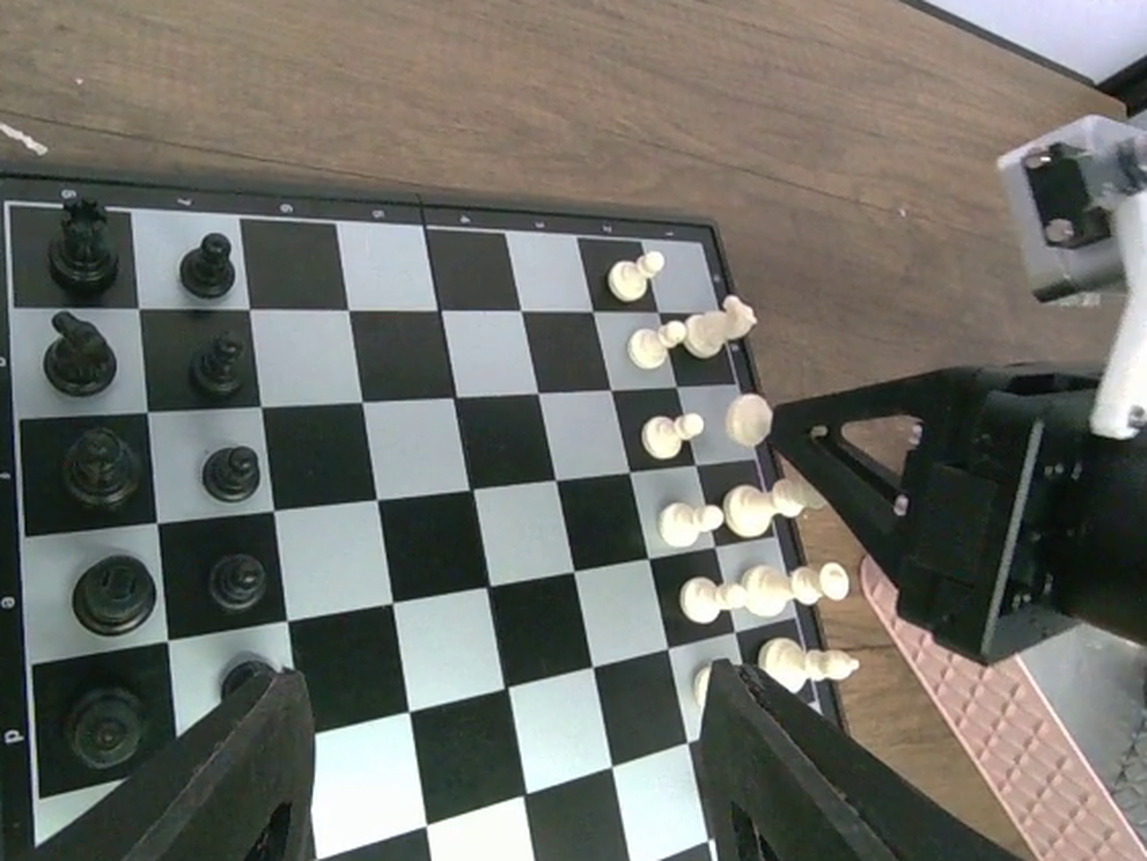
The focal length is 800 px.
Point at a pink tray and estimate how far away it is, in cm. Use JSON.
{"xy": [1025, 755], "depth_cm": 33.0}
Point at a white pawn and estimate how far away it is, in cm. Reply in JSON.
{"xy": [630, 275], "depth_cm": 30.9}
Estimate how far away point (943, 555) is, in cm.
19.1
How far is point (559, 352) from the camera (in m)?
0.29
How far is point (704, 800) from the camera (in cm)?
26.9
